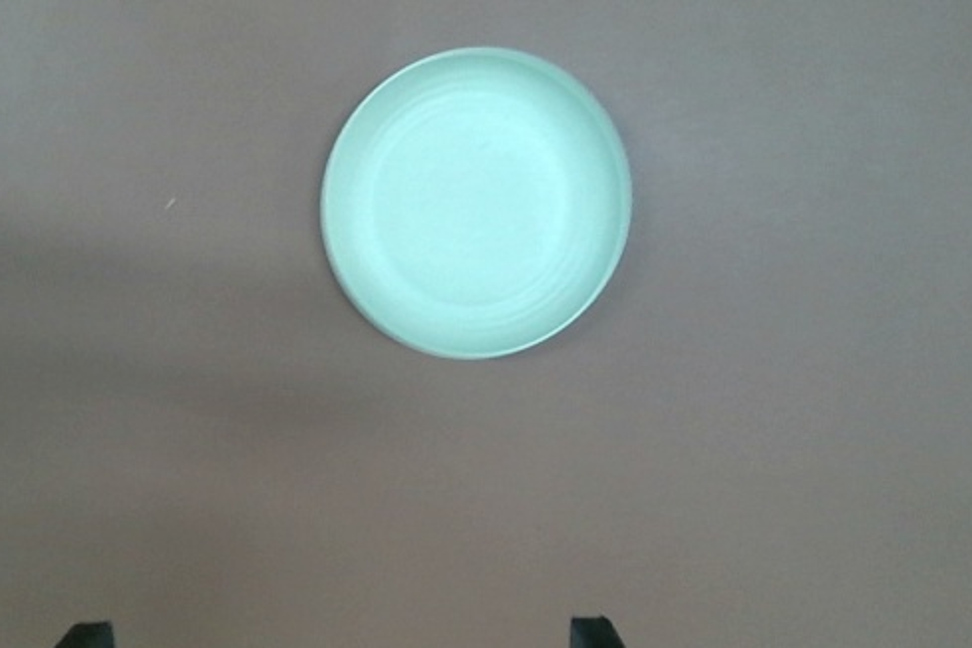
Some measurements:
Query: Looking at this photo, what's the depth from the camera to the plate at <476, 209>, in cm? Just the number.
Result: 59
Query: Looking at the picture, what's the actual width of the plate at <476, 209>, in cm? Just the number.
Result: 23
